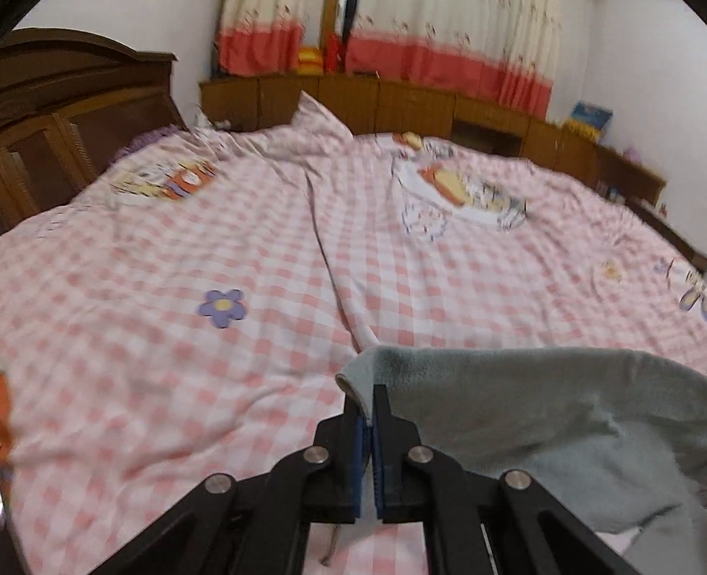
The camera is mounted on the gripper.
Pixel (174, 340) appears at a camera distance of 25.6 cm.
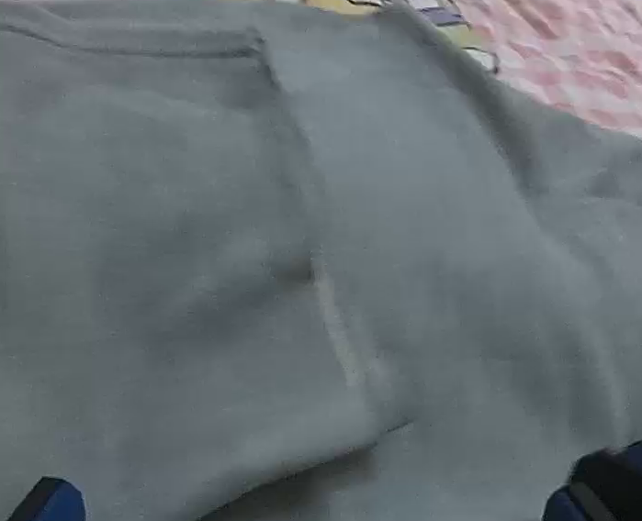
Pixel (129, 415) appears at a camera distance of 11.7 cm.
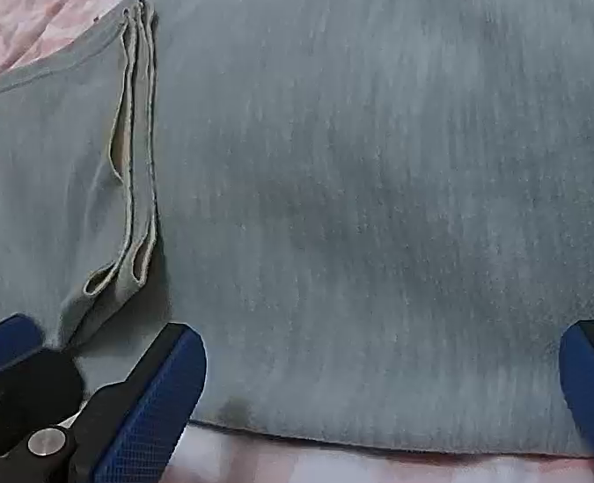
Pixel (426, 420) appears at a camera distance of 11.1 cm.
